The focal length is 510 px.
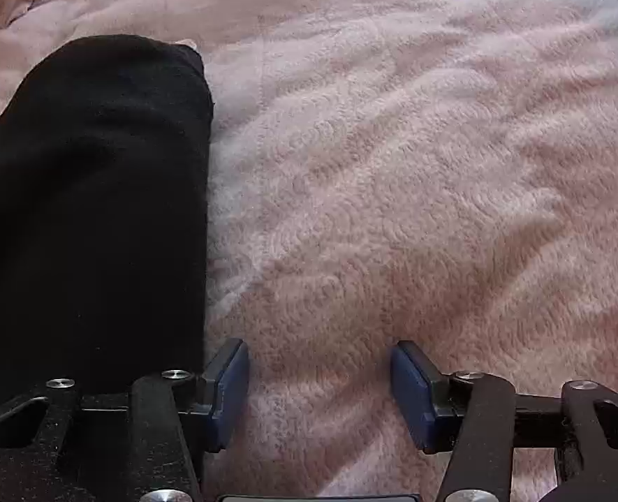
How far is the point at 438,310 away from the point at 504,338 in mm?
23

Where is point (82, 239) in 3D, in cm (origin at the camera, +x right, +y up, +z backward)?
(-8.1, 0.3, -17.3)

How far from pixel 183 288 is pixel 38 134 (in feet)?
0.273

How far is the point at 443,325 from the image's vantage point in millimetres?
159

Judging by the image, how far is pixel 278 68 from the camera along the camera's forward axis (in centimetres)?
27.2

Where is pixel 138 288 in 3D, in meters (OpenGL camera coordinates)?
(-0.057, -0.013, -0.168)

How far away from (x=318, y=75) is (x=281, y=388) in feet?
0.541

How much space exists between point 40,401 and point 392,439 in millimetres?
97

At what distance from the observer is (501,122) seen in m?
0.199

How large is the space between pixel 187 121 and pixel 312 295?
3.30 inches

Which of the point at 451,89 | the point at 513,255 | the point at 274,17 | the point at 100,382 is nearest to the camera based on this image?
the point at 100,382

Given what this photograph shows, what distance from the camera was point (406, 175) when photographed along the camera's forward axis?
0.197 m

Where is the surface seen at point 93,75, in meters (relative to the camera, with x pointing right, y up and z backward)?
(-0.091, 0.073, -0.197)

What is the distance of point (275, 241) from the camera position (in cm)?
19.6

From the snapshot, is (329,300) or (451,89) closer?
(329,300)

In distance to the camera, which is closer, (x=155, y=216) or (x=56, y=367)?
(x=56, y=367)

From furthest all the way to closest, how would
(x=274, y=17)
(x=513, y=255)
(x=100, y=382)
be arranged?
1. (x=274, y=17)
2. (x=513, y=255)
3. (x=100, y=382)

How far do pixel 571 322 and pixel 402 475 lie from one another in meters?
0.068

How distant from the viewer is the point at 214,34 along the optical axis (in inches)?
12.62

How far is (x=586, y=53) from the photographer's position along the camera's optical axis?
0.652ft

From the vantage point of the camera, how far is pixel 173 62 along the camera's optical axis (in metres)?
0.211

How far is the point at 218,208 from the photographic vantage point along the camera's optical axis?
0.215m

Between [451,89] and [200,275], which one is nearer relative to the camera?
[200,275]
